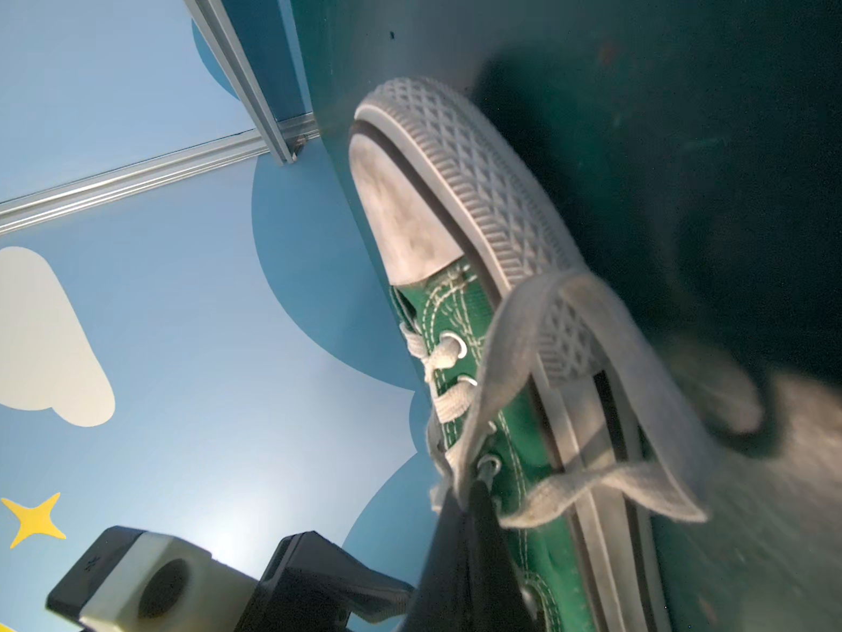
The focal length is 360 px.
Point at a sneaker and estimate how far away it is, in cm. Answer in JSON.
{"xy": [548, 379], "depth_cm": 8.8}
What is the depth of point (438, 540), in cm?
7.4
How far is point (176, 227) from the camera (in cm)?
67.3
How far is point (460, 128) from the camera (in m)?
0.09
